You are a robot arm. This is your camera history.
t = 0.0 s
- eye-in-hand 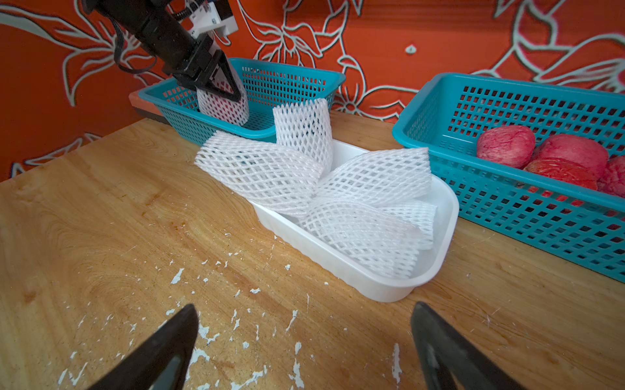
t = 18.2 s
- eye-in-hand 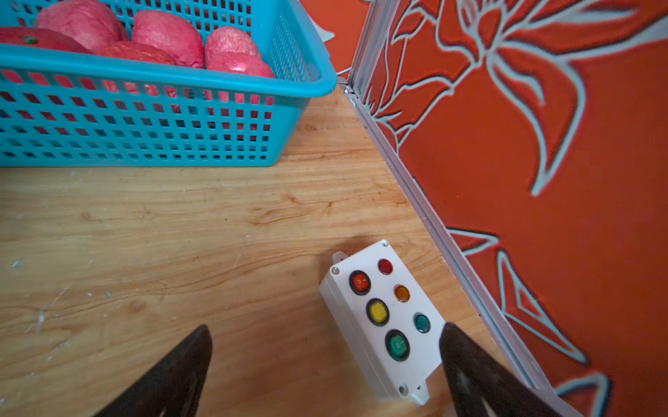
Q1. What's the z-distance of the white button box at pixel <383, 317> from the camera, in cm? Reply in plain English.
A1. 15.6 centimeters or so.

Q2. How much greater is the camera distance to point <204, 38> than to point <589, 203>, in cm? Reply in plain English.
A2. Roughly 12.8 centimeters farther from the camera.

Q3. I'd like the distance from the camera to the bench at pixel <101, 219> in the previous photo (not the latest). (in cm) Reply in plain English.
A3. 34.6 centimeters or so.

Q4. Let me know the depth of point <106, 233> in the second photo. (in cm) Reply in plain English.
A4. Looks like 17.7 centimeters.

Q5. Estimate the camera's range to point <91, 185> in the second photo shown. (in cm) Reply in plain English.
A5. About 19.6 centimeters from the camera.

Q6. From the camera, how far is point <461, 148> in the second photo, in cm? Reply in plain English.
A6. The camera is 29.7 centimeters from point <461, 148> in the second photo.

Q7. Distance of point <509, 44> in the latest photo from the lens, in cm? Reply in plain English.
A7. About 24.0 centimeters from the camera.

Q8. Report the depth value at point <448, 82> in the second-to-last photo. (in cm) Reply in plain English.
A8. I'd say 40.1 centimeters.

